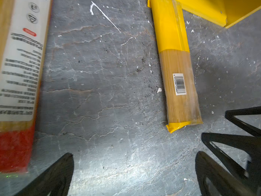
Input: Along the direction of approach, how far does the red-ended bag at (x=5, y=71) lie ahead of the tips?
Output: Around 0.065 m forward.
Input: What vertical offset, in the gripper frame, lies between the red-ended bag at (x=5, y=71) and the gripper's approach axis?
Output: Nudge it 0.046 m up.
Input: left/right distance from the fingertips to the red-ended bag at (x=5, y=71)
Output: It comes to 0.134 m left.
